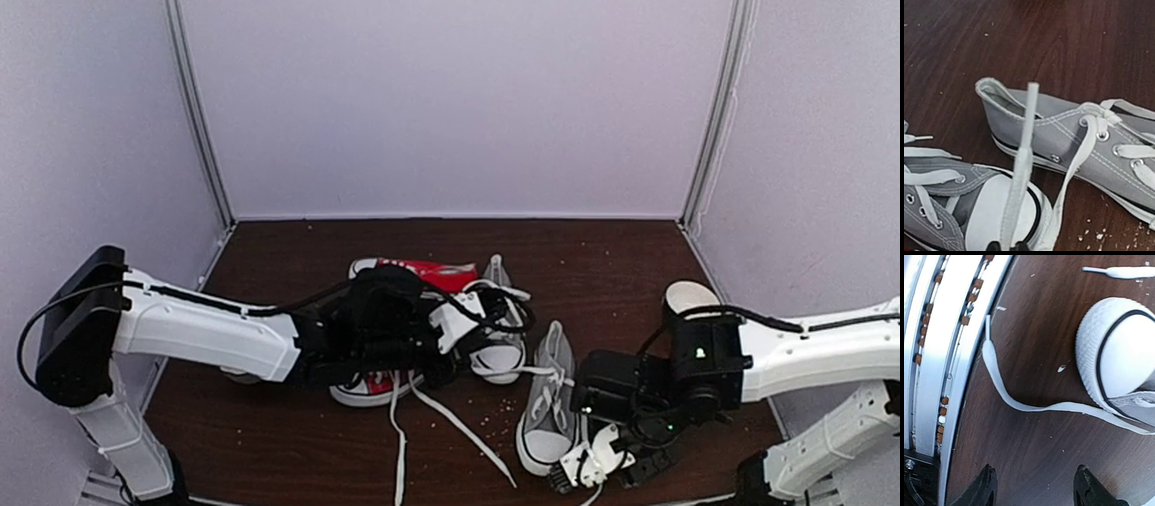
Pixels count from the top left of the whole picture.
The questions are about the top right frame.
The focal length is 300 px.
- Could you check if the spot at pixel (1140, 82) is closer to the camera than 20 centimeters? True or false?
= False.
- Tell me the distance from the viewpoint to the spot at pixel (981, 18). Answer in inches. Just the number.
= 17
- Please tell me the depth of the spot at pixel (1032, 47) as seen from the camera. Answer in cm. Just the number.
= 36
